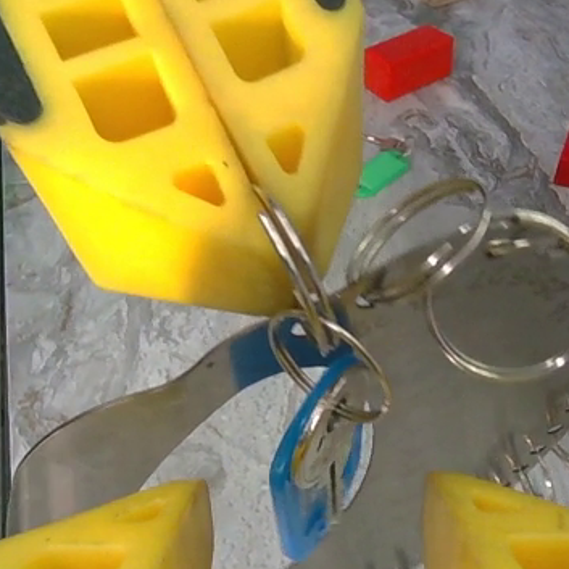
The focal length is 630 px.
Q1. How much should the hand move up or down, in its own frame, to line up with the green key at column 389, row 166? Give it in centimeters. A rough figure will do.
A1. It's 4 cm down.

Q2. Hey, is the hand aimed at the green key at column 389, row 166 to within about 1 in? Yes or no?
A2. No

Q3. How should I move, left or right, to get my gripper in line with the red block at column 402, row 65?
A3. The red block at column 402, row 65? right.

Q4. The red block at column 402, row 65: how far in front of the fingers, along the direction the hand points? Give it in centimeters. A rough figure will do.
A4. Around 38 cm to go.

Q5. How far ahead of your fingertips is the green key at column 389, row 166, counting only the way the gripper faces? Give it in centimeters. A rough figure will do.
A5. Still 31 cm.

